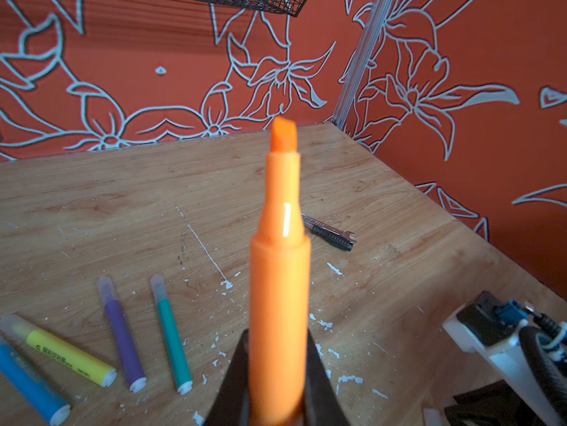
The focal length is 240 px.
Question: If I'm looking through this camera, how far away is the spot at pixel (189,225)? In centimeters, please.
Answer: 39.0 cm

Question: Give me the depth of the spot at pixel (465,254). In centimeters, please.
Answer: 50.3 cm

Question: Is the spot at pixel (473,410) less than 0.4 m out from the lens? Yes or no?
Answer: Yes

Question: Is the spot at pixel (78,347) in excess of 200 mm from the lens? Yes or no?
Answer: Yes

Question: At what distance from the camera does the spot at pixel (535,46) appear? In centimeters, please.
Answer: 47.3 cm

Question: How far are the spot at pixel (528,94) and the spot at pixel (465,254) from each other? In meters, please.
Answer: 0.326 m

